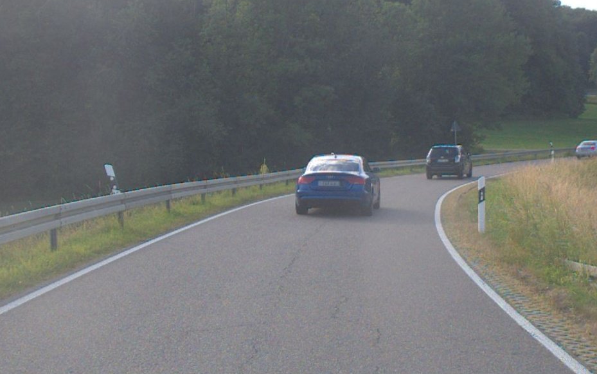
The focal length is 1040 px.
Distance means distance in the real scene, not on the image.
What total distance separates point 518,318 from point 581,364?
2.04 m

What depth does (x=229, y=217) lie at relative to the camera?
75.2 ft

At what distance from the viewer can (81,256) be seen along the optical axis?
14.5 metres

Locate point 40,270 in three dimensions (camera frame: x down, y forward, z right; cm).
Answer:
(97, 1273, -316)

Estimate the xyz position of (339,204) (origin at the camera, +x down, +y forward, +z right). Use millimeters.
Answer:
(366, 23149, 912)

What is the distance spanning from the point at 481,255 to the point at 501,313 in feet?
17.7

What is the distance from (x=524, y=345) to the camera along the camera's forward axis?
28.0 feet

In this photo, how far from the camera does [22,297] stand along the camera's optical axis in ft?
35.2

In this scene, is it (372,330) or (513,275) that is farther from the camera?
(513,275)

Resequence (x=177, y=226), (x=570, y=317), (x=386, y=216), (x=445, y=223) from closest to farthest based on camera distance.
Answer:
(x=570, y=317) → (x=177, y=226) → (x=445, y=223) → (x=386, y=216)

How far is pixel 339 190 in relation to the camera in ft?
76.0

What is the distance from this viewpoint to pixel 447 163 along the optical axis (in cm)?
4970

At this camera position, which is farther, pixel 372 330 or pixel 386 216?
pixel 386 216

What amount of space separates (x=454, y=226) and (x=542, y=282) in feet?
27.9

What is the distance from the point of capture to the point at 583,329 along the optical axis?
9.40m

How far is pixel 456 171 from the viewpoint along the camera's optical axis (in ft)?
164

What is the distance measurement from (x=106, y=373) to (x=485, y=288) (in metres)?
6.03

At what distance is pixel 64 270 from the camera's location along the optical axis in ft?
43.4

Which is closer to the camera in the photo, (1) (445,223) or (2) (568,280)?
(2) (568,280)

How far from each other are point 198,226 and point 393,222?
4354mm

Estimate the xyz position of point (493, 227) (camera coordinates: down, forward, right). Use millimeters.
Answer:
(733, 19820, 3715)

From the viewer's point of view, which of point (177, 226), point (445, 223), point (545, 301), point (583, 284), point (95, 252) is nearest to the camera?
point (545, 301)

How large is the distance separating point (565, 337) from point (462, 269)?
4.84 meters
